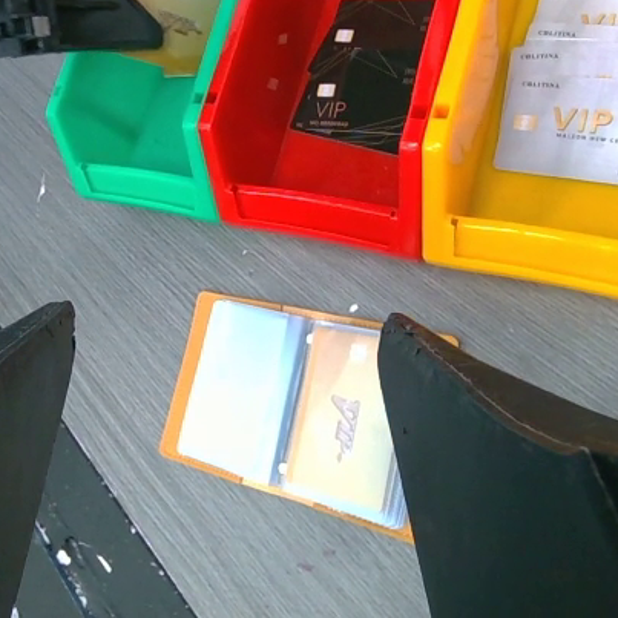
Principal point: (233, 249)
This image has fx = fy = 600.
What translation, in inches, carries the fingertip point onto the pale yellow credit card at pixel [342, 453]? Express it along the camera axes: x forward, y left, z up.
6.3, -2.3, -3.4
